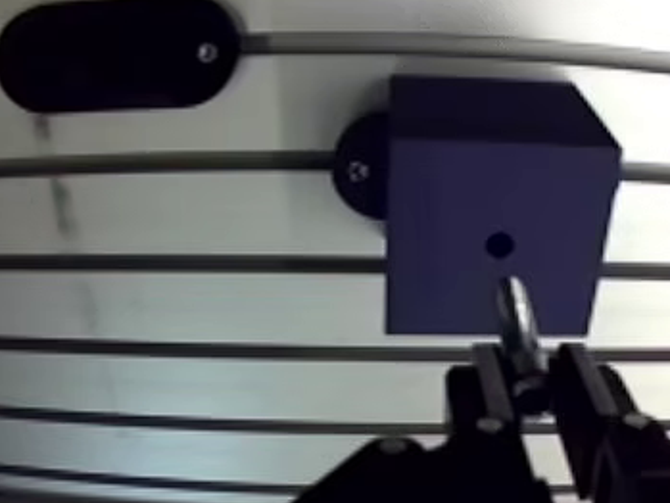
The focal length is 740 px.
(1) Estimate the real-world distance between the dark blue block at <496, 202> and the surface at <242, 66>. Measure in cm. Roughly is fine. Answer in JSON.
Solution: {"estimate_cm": 12}
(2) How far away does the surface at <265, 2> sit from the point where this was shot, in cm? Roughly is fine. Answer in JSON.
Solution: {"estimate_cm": 27}
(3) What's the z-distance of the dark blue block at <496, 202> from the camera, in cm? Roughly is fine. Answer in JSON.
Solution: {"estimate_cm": 23}
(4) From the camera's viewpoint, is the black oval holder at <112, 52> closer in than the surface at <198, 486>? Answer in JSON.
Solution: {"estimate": true}
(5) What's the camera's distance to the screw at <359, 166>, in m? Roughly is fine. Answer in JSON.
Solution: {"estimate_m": 0.29}
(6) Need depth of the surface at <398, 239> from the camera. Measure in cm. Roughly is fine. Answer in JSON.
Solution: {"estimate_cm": 24}
